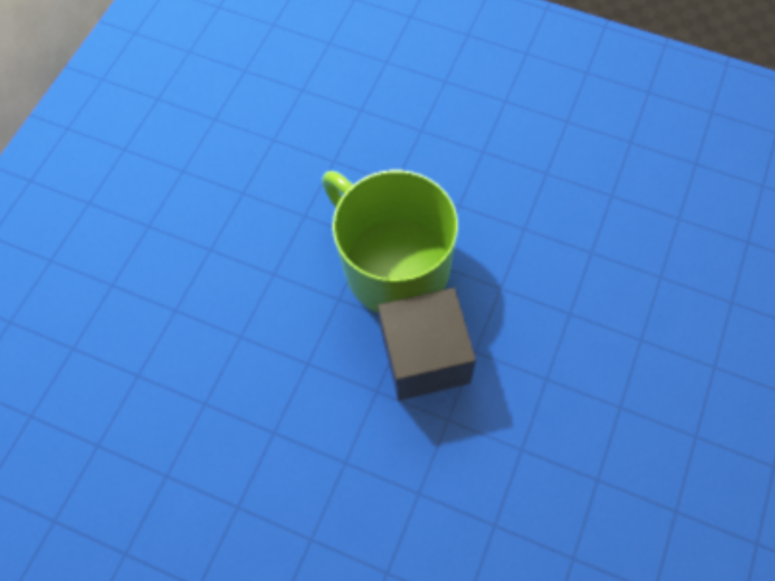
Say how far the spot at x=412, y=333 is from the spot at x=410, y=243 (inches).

4

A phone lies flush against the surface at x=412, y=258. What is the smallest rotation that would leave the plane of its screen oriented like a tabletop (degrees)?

0

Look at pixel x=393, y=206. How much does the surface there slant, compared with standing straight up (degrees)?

2

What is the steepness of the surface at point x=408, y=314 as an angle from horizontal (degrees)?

0

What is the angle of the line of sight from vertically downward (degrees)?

24

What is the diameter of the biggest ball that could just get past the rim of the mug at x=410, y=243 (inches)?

3

